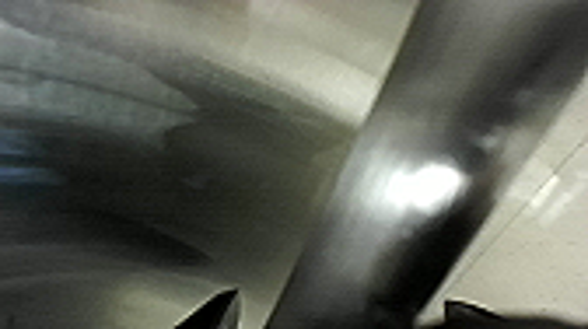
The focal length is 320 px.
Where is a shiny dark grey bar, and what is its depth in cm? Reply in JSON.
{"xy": [488, 71], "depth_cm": 11.9}
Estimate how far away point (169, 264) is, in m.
0.177
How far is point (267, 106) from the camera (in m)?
0.139
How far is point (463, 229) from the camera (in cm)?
13.4
